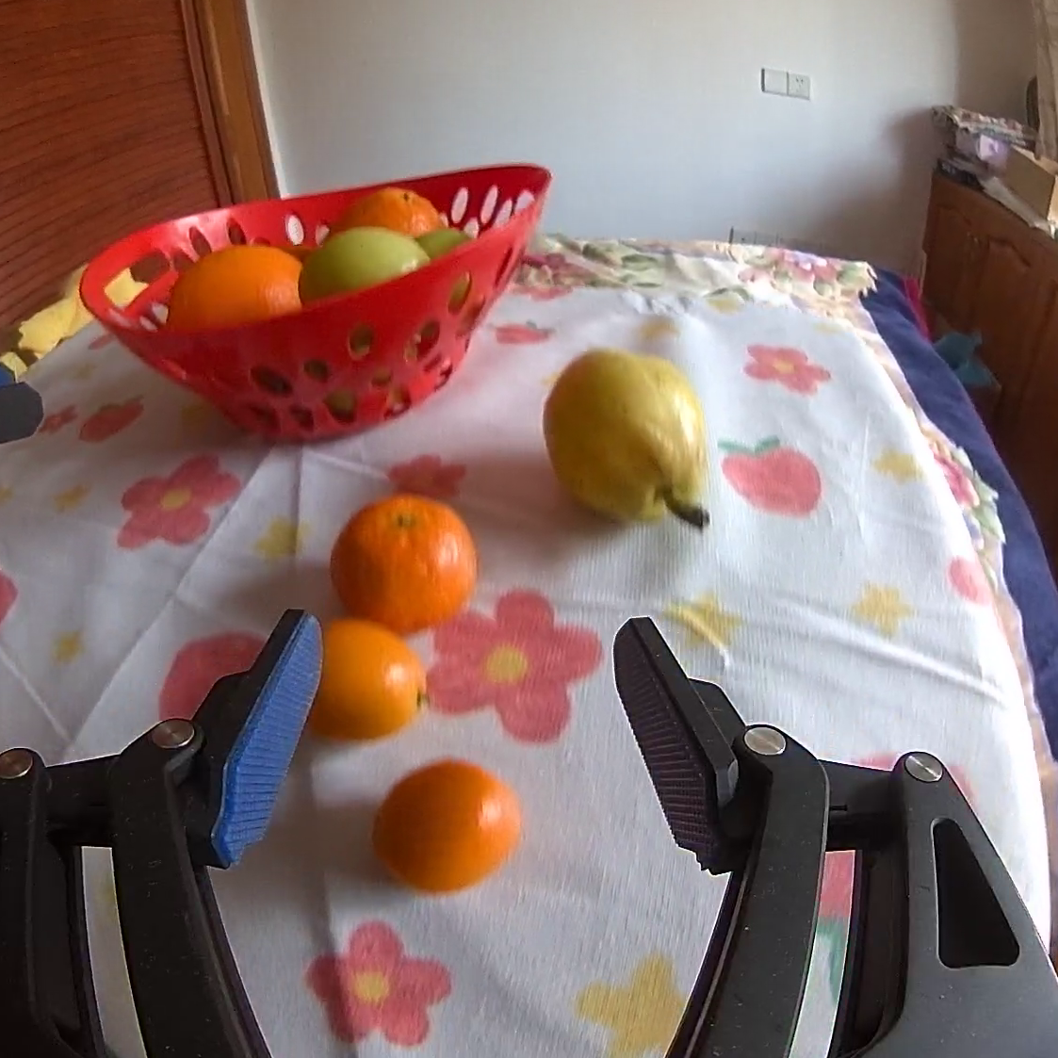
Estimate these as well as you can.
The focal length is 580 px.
(1) Across, is the yellow pear at 624,436 bigger than 4 cm? Return a boolean.
Solution: True
(2) Looking at this photo, what's the depth of the small orange at 447,827? In centimeters, please.
Solution: 11.0
(3) Which has the lower depth value, the counter at 812,648 or the red basket at 332,328?
Solution: counter
